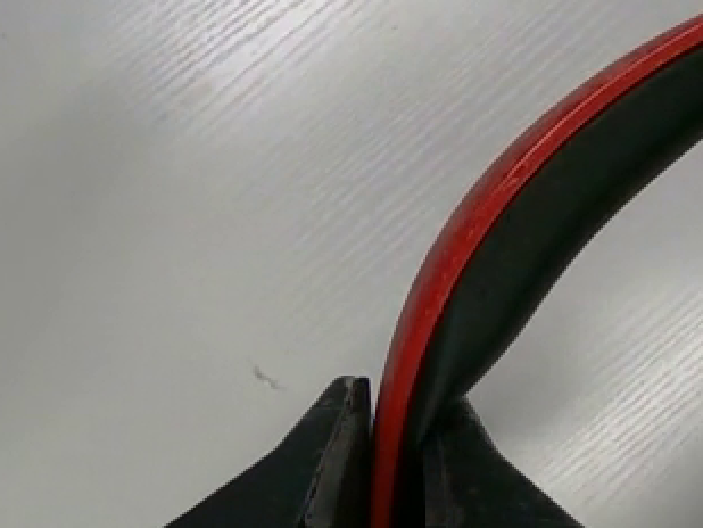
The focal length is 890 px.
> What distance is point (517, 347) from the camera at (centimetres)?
33.4 centimetres.
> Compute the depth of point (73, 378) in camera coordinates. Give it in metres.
Point (73, 378) sits about 0.323 metres away.
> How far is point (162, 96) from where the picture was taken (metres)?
Around 0.327 metres.
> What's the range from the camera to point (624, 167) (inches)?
4.6 inches from the camera.
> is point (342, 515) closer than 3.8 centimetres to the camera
no
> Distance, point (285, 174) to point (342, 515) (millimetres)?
250 millimetres or so.
